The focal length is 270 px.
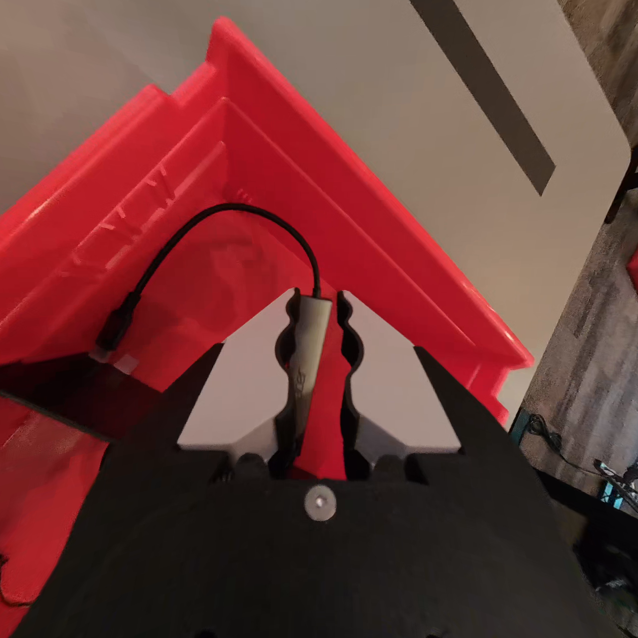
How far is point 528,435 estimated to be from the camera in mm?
1419

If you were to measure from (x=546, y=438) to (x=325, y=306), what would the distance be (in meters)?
1.886

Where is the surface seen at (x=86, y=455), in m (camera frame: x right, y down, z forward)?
(-0.139, 0.081, 0.160)

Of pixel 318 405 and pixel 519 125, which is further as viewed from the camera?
pixel 519 125

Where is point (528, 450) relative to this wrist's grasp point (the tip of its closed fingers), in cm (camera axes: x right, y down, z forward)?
(111.2, 71.2, 126.8)

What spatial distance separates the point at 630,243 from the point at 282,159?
2612 millimetres

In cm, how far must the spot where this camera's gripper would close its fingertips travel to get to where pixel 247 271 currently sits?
6.7

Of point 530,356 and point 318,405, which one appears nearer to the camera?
point 530,356

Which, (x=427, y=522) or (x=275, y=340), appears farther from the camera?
(x=275, y=340)

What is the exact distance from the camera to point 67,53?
0.504 feet

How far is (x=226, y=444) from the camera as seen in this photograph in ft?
0.206

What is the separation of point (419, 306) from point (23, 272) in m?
0.178

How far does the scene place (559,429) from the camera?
1523 mm

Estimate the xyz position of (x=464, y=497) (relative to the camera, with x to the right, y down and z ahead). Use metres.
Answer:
(0.029, 0.036, 0.054)

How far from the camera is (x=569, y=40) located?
1.049 ft

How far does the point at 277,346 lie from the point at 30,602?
0.220 m

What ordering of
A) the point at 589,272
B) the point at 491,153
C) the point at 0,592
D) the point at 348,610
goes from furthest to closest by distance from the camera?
the point at 589,272, the point at 491,153, the point at 0,592, the point at 348,610

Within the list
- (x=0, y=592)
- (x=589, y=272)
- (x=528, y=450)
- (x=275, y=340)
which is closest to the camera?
(x=275, y=340)

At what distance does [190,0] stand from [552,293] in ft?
1.431

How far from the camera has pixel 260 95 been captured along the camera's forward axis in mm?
103

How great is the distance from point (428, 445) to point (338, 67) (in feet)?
0.906

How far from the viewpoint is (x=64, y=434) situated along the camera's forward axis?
0.155 meters

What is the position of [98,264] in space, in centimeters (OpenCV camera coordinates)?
(-9.7, -2.4, 11.7)

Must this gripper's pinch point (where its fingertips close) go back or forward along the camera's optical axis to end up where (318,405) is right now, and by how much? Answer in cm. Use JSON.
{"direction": "forward", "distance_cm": 6.3}

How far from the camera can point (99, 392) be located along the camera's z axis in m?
0.130

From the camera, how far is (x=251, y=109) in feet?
0.364

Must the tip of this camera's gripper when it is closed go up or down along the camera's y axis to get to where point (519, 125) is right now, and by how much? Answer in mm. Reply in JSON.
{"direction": "up", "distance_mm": 198}
